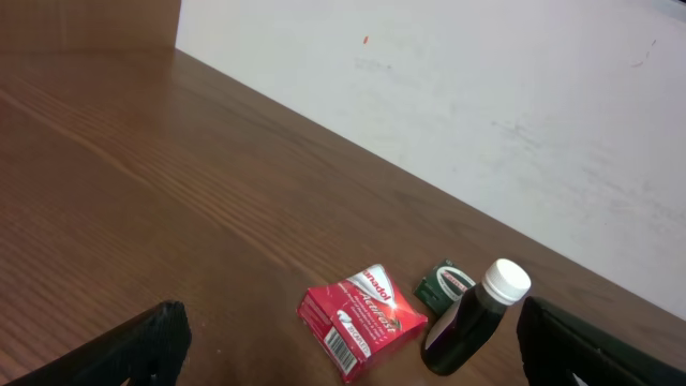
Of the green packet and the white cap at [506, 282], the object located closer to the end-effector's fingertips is the white cap.
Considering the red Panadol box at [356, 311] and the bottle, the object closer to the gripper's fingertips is the red Panadol box.
